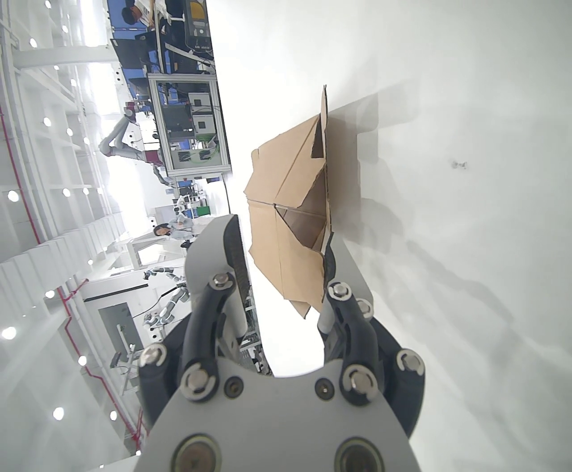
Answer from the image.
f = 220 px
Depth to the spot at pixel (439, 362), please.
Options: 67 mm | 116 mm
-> 116 mm
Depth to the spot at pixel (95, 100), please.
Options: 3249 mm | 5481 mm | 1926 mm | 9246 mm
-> 5481 mm
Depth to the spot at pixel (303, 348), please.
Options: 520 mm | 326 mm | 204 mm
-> 326 mm
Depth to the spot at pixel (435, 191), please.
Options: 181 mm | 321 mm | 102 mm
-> 102 mm
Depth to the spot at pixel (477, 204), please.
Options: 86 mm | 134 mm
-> 86 mm
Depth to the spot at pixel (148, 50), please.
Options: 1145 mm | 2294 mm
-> 2294 mm
